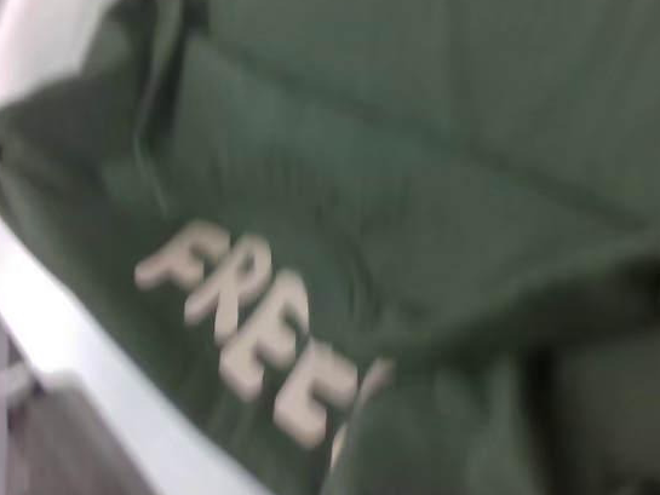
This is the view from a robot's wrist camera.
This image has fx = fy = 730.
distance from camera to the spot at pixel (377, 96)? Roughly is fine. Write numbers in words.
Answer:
thirty-five centimetres
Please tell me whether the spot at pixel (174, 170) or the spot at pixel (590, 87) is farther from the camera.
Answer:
the spot at pixel (174, 170)
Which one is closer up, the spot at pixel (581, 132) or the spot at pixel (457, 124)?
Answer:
the spot at pixel (581, 132)
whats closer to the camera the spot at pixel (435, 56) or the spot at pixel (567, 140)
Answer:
the spot at pixel (567, 140)
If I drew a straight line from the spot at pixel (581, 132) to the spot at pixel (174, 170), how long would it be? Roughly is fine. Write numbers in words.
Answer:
twenty-seven centimetres
